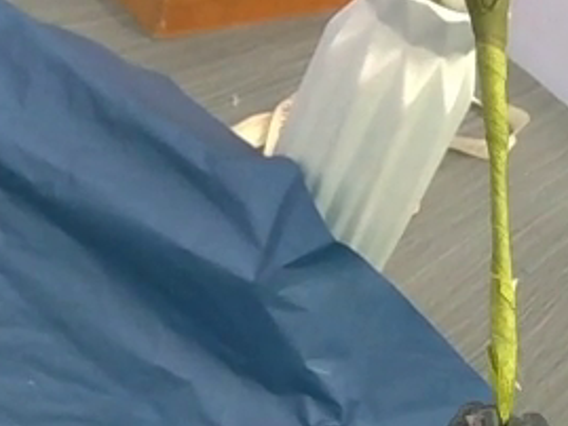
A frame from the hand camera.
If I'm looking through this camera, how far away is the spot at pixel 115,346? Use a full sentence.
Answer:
The spot at pixel 115,346 is at a depth of 0.519 metres.
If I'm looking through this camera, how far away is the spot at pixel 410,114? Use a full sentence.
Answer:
The spot at pixel 410,114 is at a depth of 0.433 metres.
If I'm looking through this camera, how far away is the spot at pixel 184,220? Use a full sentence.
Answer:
The spot at pixel 184,220 is at a depth of 0.480 metres.
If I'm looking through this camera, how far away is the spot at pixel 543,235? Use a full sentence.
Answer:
The spot at pixel 543,235 is at a depth of 0.715 metres.
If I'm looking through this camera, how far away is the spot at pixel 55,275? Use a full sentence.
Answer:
The spot at pixel 55,275 is at a depth of 0.542 metres.
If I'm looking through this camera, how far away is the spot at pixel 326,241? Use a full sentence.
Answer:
The spot at pixel 326,241 is at a depth of 0.445 metres.
